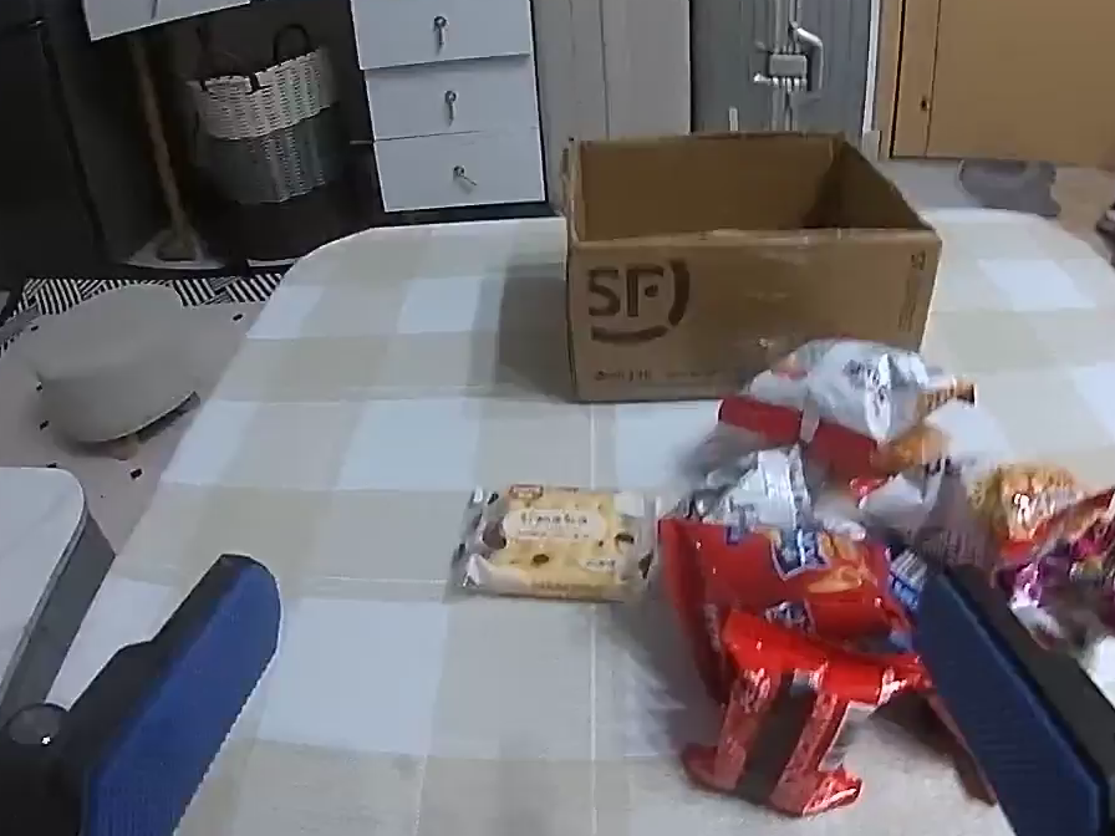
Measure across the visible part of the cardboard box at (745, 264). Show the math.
Actual size ≈ 22.2 cm
Endpoints: (567, 272), (937, 257)
Apparent size = √((937 − 567)² + (272 − 257)²) = 370 px
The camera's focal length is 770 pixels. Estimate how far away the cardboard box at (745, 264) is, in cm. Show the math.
Depth = focal length × actual size ÷ apparent size = 770 × 22.2 ÷ 370 = 46.2 cm
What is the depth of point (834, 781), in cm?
25.9
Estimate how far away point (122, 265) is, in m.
1.761
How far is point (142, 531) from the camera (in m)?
0.393
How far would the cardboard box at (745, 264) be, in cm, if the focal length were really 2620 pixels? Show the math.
Depth = focal length × actual size ÷ apparent size = 2620 × 22.2 ÷ 370 = 157.2 cm
